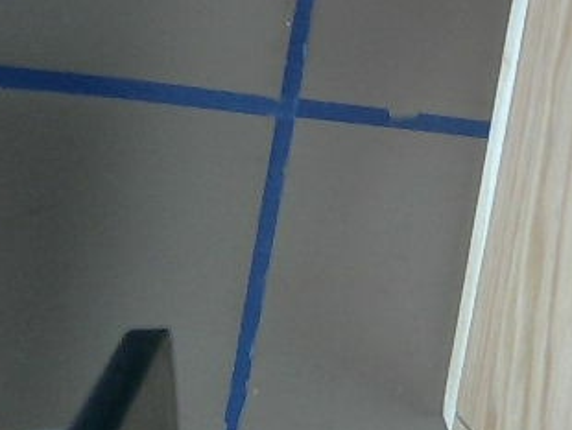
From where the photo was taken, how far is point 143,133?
0.41m

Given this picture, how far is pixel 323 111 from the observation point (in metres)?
0.43

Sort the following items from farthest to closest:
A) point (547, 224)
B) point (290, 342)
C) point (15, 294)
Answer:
point (290, 342)
point (15, 294)
point (547, 224)

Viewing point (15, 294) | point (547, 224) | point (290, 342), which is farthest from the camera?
point (290, 342)

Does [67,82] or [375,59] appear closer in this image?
[67,82]

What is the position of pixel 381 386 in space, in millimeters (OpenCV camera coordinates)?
(53, 95, 486)

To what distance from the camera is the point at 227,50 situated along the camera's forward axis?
41.0 centimetres

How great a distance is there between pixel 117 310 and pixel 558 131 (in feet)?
0.75

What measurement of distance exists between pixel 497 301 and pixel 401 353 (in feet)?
0.23

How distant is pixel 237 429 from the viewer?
0.47m

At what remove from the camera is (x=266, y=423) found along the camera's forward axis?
18.71 inches

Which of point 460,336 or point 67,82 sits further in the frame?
point 460,336

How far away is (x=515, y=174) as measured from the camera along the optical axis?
42.6 cm

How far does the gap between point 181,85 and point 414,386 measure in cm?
21.5

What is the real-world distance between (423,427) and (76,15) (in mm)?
294

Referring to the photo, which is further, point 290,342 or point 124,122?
point 290,342

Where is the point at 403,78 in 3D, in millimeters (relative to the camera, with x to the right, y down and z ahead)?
(60, -70, 435)

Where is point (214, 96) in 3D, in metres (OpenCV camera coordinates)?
(-0.034, -0.057, 0.415)

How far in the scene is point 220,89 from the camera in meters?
0.41

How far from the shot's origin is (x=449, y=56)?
437 mm

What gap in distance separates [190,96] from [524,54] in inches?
6.56

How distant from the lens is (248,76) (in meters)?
0.42

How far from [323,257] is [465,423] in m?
0.12
